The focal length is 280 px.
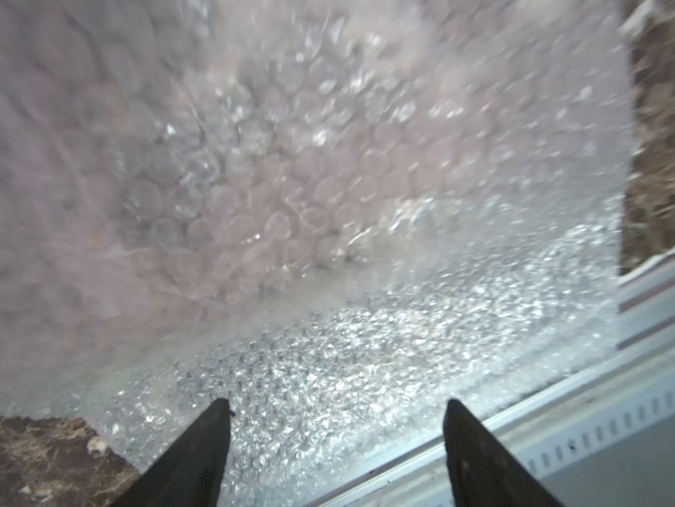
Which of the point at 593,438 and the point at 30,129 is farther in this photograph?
the point at 593,438

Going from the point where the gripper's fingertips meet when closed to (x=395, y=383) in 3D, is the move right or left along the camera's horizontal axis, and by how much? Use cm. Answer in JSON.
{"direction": "right", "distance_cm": 3.7}

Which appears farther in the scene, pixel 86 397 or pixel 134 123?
pixel 86 397

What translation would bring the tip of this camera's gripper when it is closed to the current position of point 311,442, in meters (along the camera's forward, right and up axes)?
(0.092, -0.016, -0.067)

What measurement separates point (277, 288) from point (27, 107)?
122 mm

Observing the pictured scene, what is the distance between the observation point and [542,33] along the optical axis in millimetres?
125

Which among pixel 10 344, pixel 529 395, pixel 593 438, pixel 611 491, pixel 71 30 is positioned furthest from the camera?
pixel 611 491

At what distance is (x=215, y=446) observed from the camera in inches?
3.17

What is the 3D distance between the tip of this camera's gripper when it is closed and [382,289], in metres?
0.073

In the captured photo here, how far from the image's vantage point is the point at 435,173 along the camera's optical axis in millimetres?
139

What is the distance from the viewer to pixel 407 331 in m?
0.168

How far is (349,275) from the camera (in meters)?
0.151

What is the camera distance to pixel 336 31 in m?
0.115

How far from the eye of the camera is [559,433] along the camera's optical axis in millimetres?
211

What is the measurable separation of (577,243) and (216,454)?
19.9cm

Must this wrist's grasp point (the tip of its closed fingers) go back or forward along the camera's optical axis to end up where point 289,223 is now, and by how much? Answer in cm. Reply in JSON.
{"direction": "forward", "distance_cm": 4.3}

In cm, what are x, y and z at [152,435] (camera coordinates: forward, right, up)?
(17.0, -11.1, -10.3)

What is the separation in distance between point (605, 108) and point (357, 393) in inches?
7.67

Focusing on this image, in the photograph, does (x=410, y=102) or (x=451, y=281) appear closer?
(x=410, y=102)

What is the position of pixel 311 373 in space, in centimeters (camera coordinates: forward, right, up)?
(16.9, -1.6, -6.7)

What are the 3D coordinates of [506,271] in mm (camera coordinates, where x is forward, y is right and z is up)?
(163, 97, -9)

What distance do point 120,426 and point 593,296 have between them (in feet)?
0.966

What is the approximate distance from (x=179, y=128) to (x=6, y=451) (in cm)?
20.4

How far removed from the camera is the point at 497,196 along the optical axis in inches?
5.79

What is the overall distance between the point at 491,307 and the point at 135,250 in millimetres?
193

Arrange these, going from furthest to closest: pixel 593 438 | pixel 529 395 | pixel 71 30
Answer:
1. pixel 593 438
2. pixel 529 395
3. pixel 71 30

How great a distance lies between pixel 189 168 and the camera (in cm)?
12.5
